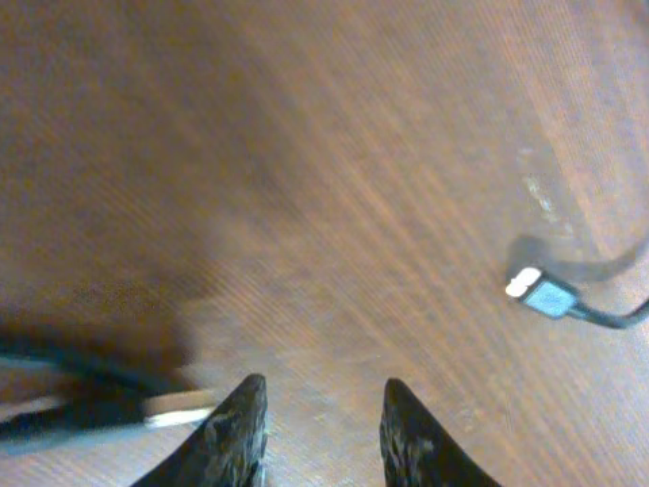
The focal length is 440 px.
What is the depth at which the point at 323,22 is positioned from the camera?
0.124 meters

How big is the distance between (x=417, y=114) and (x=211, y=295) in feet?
0.284

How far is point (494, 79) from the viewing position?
0.522 ft

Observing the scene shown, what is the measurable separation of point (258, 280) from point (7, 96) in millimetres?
69

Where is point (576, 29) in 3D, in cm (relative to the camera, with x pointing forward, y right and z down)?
(18.0, 10.6, -9.0)

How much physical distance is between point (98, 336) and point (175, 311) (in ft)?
0.059

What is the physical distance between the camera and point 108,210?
0.335 ft

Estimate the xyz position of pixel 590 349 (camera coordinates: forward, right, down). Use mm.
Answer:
(207, 128, 51)

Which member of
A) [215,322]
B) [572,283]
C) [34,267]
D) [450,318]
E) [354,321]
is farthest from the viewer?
[572,283]

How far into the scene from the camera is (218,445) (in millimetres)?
64

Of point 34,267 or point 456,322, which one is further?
point 456,322

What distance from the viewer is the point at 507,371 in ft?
0.585

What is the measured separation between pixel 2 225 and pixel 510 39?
16.9 cm

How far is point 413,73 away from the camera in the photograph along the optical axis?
0.141 meters

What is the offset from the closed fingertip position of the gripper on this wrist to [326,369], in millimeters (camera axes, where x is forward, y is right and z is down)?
(40, 0, 5)

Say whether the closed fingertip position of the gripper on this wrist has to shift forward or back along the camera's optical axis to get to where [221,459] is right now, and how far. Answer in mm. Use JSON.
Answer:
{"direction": "back", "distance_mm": 34}

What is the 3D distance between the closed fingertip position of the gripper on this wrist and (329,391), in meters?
0.043

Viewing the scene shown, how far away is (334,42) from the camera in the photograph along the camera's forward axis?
0.126 meters

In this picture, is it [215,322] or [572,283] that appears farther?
[572,283]

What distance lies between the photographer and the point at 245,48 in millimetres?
114

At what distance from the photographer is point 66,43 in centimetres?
9.5

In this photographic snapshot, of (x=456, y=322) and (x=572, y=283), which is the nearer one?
(x=456, y=322)

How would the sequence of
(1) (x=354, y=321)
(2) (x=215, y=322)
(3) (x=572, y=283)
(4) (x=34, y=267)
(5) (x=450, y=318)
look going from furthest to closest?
(3) (x=572, y=283) > (5) (x=450, y=318) > (1) (x=354, y=321) > (2) (x=215, y=322) > (4) (x=34, y=267)

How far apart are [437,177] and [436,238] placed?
0.021 metres

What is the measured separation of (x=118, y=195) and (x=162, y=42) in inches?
1.49

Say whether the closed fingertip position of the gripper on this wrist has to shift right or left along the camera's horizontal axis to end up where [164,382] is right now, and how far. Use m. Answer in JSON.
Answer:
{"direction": "left", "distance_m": 0.042}

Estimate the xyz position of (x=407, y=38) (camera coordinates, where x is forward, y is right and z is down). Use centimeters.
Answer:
(13.9, 2.6, -6.5)
